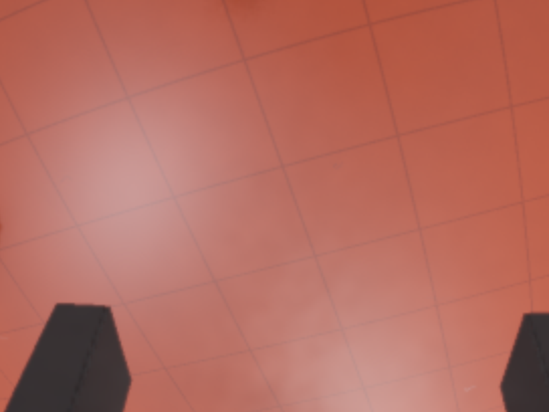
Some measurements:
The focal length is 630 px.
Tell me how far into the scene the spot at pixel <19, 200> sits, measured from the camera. 18.5 centimeters.
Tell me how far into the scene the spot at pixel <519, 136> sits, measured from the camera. 17.2 centimeters.
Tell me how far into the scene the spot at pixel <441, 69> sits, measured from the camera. 16.2 centimeters.
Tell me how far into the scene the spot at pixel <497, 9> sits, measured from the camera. 15.2 centimeters.
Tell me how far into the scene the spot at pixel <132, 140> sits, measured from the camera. 17.4 centimeters.
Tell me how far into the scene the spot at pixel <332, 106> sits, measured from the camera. 16.8 centimeters.
